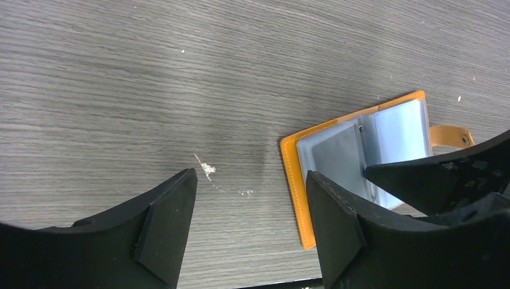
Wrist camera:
quick check: the white scuff at [209, 170] left or right of the tool tip left
What's the remaining forward stroke to the white scuff at [209, 170] in mm? A rough figure will do. Digits only. 27
